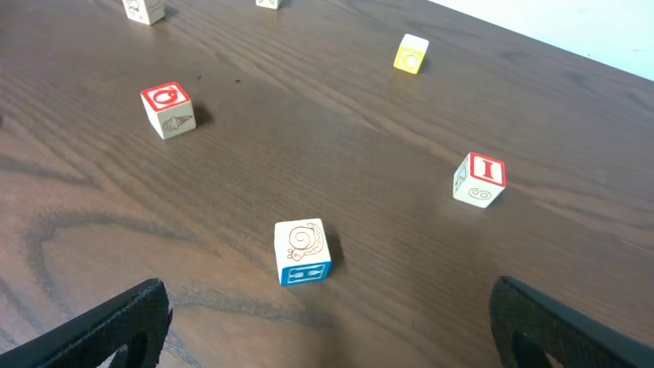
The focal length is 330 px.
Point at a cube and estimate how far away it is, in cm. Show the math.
Position in the image: (480, 177)
Edge pixels: (454, 173), (504, 188)
Size in pixels = √((504 − 454)² + (188 − 173)²) = 52 px
Real size ≈ 4.1 cm
Depth = focal length × real size ÷ size in pixels = 330 × 4.1 ÷ 52 = 26.0 cm
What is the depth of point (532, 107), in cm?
38.6
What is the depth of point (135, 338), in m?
0.081
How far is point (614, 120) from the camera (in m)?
0.396
